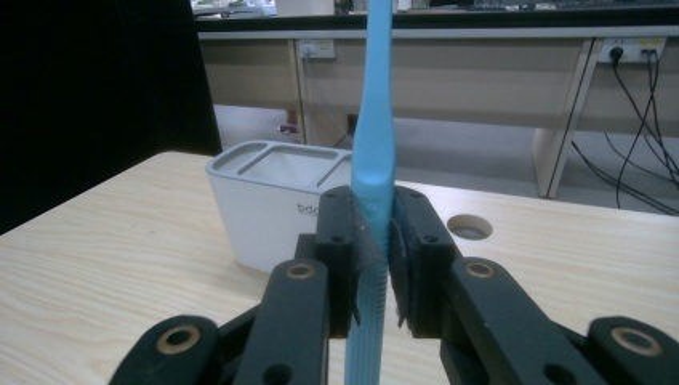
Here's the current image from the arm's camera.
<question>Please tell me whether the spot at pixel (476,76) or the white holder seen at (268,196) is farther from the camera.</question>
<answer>The spot at pixel (476,76) is the more distant one.</answer>
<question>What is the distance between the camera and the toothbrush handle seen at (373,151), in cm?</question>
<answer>That's 9.5cm.</answer>
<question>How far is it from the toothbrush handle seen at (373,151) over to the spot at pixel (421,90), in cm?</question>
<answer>Looks like 150.1cm.</answer>
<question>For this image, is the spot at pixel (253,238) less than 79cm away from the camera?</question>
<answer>Yes.</answer>
